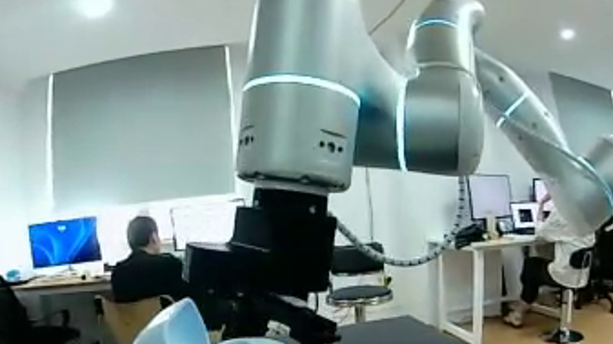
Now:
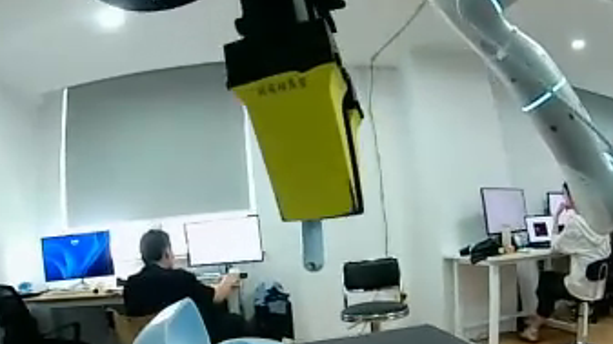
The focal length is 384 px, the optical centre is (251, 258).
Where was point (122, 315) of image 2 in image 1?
[111, 302]
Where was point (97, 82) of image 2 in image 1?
[82, 68]
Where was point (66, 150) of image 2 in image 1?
[52, 136]
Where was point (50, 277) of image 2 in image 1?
[37, 264]
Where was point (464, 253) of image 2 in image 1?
[449, 238]
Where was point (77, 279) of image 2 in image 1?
[64, 265]
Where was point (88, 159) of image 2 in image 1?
[73, 144]
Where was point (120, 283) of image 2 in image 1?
[108, 268]
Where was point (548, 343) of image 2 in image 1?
[532, 328]
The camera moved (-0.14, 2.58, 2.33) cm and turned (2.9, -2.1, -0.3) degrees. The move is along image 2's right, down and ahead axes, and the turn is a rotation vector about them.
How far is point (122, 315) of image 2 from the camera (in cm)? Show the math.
Same point in image 1: (111, 302)
Lens distortion: too large to triangulate
Depth ≈ 173.7 cm
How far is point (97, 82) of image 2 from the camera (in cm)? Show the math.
Same point in image 1: (82, 68)
Lens distortion: too large to triangulate
Depth ≈ 295.2 cm
